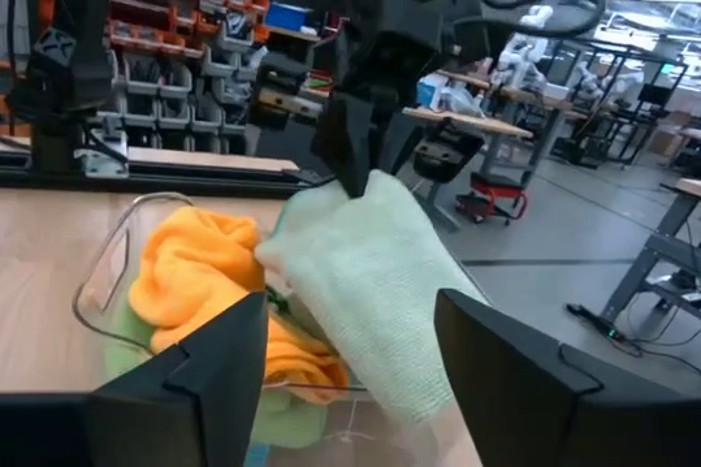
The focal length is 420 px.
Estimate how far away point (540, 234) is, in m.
3.144
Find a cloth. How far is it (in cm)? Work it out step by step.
Location: (355, 251)
Edge pixels: (328, 335), (440, 241)
Size in the image = sqrt((440 - 328)^2 + (335 - 241)^2) = 146 px
Physical size ≈ 9.3 cm
Depth = focal length * physical size / size in the image = 420 * 9.3 / 146 = 26.8 cm
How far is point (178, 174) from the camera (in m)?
0.603
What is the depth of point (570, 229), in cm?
341.9
